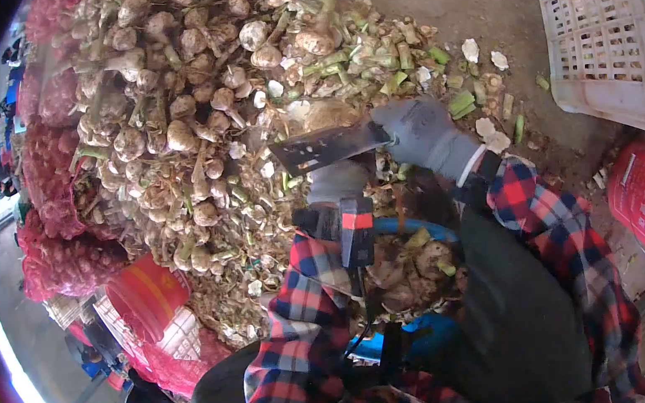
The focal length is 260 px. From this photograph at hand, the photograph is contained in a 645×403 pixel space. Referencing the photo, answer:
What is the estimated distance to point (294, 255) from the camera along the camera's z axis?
0.913 feet

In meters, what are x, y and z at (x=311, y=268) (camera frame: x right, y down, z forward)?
(-0.012, 0.068, 0.258)

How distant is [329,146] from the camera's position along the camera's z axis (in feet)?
0.848

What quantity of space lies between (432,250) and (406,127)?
0.197 metres

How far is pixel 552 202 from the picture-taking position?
0.182m

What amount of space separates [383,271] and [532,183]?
219 mm

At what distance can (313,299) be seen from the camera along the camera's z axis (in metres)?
0.258

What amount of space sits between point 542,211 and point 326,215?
233mm

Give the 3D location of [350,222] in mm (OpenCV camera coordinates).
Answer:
(26, 19, 238)

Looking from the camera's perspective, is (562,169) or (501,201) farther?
(562,169)

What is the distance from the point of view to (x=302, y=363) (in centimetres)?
20.7

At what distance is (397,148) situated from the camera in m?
0.275

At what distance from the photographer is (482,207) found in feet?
0.860

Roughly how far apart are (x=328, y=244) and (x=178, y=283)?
712 mm

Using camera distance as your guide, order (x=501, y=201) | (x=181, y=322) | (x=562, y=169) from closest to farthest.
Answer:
(x=501, y=201)
(x=562, y=169)
(x=181, y=322)

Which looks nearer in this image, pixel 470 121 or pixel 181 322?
pixel 470 121

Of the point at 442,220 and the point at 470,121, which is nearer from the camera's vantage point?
the point at 470,121

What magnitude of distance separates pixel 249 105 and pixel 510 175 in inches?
18.27

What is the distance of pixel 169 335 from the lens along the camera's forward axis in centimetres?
74.1

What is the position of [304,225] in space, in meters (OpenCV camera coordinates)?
(-0.020, 0.026, 0.281)

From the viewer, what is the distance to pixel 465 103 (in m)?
0.361

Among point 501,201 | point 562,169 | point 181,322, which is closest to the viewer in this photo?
point 501,201

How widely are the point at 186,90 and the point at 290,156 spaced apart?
33.5cm
